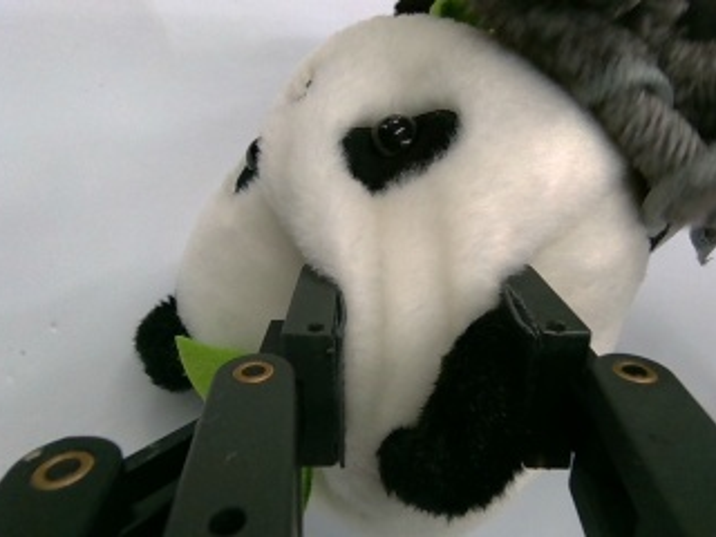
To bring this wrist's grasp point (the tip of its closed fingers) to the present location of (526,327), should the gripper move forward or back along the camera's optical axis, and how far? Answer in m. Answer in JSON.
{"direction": "back", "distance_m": 0.036}

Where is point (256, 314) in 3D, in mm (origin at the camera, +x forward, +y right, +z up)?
(126, -26, -12)

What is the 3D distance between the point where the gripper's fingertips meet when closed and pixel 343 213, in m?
0.027

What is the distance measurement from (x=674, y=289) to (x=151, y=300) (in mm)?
335

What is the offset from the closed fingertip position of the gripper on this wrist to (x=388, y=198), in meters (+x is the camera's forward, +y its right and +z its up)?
(0.012, -0.005, 0.026)

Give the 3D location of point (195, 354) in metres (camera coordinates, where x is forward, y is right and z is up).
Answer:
(0.125, -0.041, -0.022)

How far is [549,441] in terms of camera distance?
78mm

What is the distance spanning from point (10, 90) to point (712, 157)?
233 millimetres

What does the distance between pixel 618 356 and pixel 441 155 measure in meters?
0.066

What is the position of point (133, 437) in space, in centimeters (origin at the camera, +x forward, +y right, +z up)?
(14.7, -6.8, -5.1)

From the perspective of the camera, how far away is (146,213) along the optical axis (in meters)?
0.186

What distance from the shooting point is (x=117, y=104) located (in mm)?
205

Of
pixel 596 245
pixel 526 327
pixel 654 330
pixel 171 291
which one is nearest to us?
pixel 526 327

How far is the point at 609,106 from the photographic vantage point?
0.388 ft

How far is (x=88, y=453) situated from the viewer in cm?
5.9

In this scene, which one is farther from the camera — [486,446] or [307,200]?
[307,200]

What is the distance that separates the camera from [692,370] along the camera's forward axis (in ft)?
0.961

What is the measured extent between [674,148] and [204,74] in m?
0.203

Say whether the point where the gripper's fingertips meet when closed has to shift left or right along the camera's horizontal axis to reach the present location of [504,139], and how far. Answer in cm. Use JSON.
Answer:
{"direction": "right", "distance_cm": 2.4}

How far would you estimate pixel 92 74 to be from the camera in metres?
0.207

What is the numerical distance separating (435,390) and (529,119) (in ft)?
0.237

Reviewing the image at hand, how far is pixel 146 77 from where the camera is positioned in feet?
0.718

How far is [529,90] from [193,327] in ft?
0.369

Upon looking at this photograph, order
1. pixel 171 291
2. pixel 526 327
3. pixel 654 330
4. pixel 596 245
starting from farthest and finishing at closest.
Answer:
pixel 654 330, pixel 171 291, pixel 596 245, pixel 526 327

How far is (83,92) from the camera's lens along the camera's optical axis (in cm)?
20.1

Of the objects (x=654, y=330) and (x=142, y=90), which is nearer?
(x=142, y=90)

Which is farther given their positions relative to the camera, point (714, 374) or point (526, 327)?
point (714, 374)
